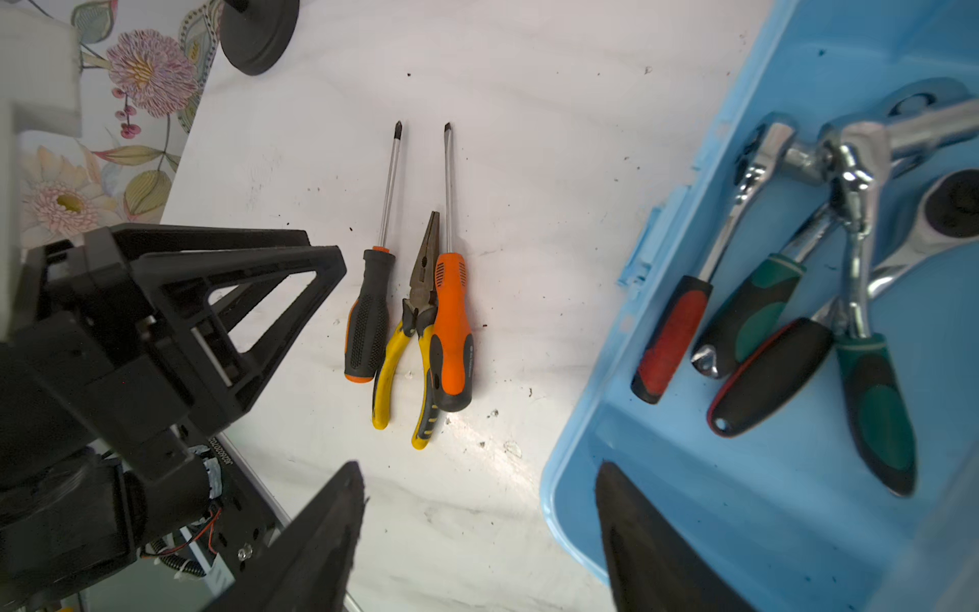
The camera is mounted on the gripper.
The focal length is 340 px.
Which way is the blue tool box near (689, 477) from the fingertips, left or right, and how far (millimeters)?
119 mm right.

What's the depth of the blue tool box near (689, 477) in this frame (millimeters)?
188 mm.

